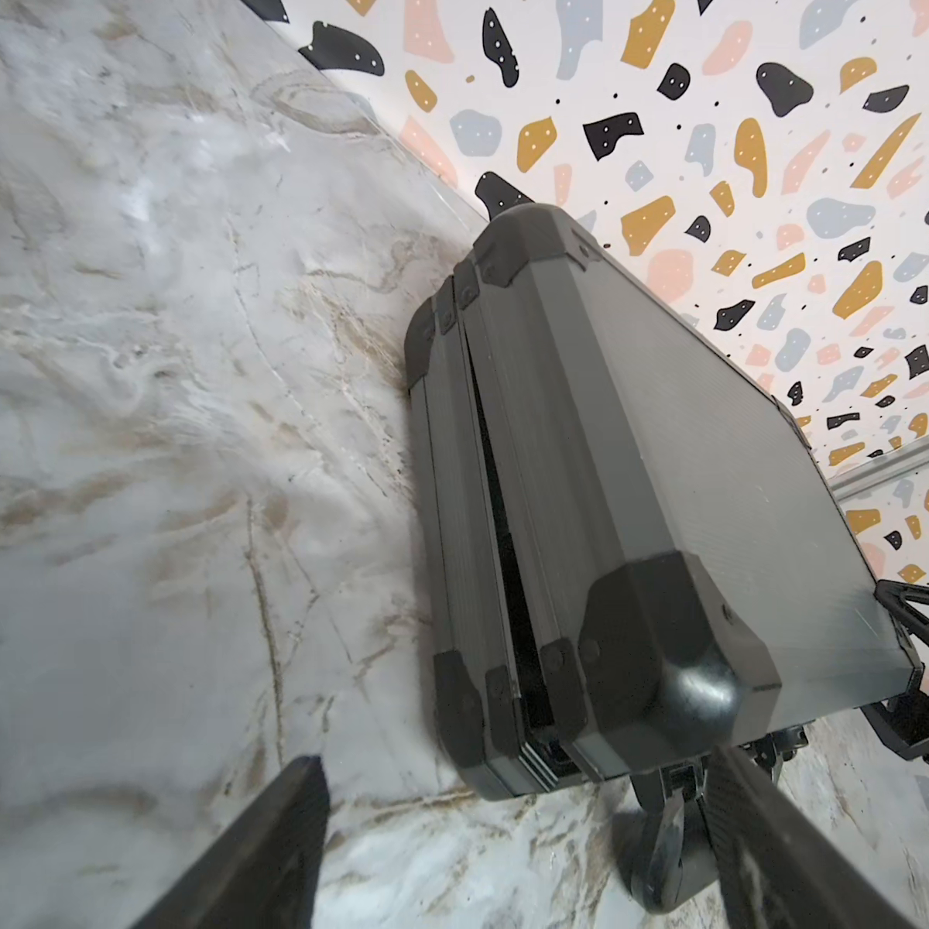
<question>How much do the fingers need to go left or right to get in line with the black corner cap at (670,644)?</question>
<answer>Probably 37mm right.</answer>
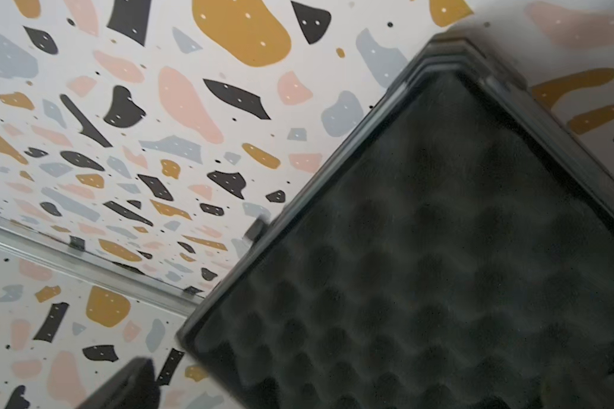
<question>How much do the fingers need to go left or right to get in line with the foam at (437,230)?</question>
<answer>Probably 45mm right.</answer>
